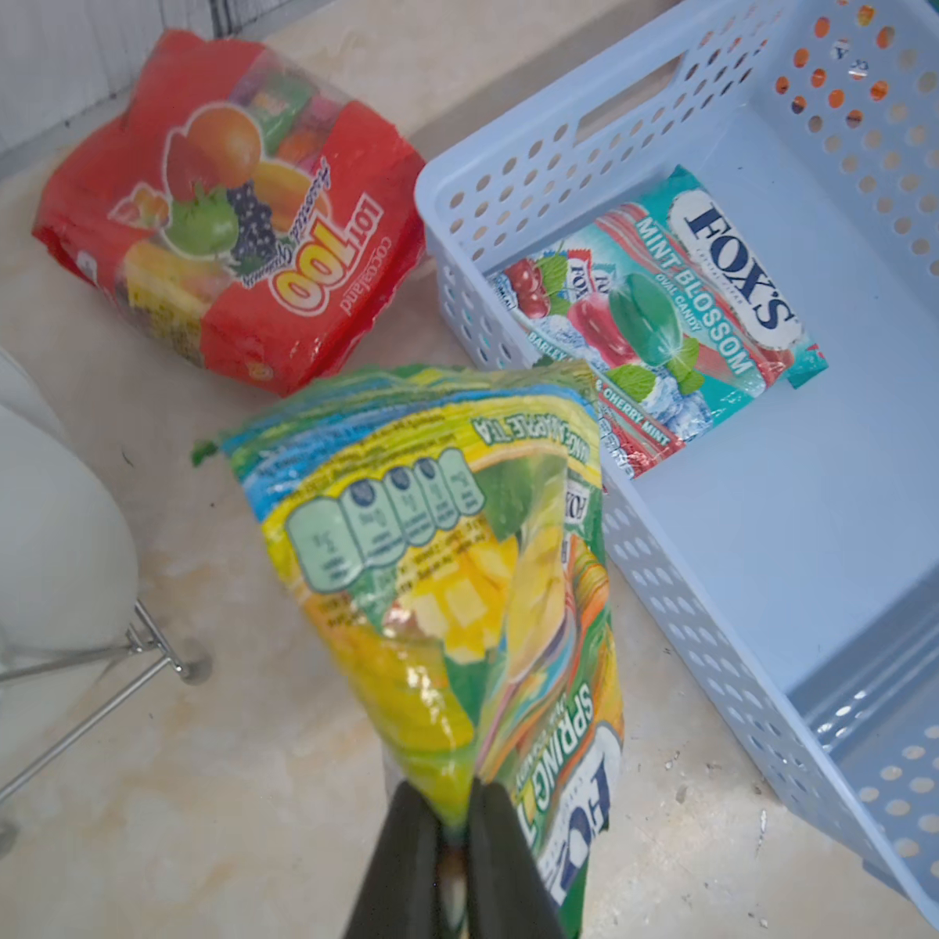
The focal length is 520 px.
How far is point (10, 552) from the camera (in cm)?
15.4
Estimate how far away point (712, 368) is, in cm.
26.1
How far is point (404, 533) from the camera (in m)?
0.085
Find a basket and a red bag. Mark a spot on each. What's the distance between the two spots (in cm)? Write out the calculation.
Basket: pixel (894, 559), depth ≈ 26.9 cm
Red bag: pixel (232, 210), depth ≈ 24.4 cm
Offset across the image ≈ 36.5 cm
Depth offset = 26.9 - 24.4 = 2.5 cm
Total distance = √(offset across the image² + depth offset²) = √(36.5² + 2.5²) = 36.6 cm
